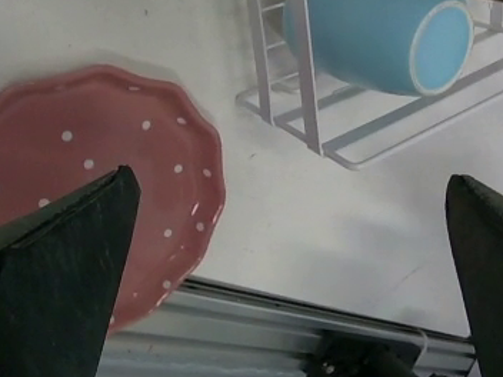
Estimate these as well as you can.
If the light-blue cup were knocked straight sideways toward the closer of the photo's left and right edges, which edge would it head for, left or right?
right

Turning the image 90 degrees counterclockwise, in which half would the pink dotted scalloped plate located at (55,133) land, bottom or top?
bottom

